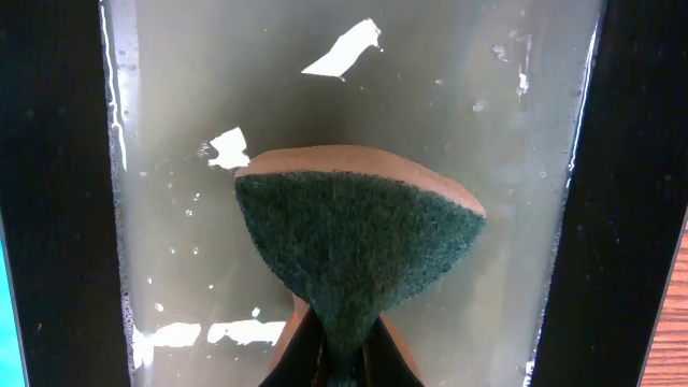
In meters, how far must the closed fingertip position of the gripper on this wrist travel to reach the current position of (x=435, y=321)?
0.069

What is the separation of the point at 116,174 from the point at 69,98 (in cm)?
2.9

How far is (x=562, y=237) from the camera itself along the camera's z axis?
142mm

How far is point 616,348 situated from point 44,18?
8.02 inches

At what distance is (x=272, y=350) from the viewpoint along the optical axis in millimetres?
142

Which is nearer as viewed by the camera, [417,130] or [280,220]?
[280,220]

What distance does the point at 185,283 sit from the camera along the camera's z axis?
131 millimetres

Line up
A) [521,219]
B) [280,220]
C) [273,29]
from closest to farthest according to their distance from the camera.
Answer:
[280,220], [273,29], [521,219]

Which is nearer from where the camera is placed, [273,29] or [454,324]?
[273,29]

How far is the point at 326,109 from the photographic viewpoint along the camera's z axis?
0.122 m

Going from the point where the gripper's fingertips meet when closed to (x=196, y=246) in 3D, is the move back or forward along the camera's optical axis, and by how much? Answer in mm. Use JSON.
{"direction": "forward", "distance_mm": 34}

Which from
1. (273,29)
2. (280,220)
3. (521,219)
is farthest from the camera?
(521,219)

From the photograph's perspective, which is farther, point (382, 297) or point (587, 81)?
point (587, 81)

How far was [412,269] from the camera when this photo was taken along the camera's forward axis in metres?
0.078

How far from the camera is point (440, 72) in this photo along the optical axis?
123 millimetres

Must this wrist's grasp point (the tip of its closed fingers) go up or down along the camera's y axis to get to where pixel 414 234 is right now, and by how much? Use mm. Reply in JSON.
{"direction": "up", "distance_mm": 25}

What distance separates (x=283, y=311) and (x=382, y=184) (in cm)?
8.6

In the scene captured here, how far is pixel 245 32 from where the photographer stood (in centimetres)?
11.4

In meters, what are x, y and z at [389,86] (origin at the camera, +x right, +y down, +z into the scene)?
(0.017, -0.037, 0.123)

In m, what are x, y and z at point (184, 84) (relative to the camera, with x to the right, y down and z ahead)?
(-0.052, -0.036, 0.115)

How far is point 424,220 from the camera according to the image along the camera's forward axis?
0.078 meters

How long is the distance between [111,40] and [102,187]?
47mm

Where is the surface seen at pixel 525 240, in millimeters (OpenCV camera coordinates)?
(76, 20, 142)

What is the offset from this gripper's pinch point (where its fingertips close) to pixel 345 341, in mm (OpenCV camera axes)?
(1, -2, -17)

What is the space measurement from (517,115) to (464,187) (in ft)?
0.108

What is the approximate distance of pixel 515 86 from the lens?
12.7 cm

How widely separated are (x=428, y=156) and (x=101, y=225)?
0.116m
